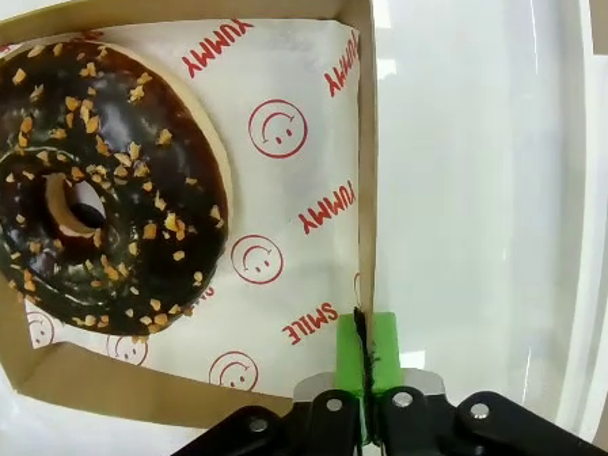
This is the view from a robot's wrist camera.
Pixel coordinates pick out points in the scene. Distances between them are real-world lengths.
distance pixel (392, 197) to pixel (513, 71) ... 5 centimetres
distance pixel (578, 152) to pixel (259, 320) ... 12 centimetres
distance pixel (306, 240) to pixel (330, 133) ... 4 centimetres
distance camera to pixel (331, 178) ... 15 centimetres
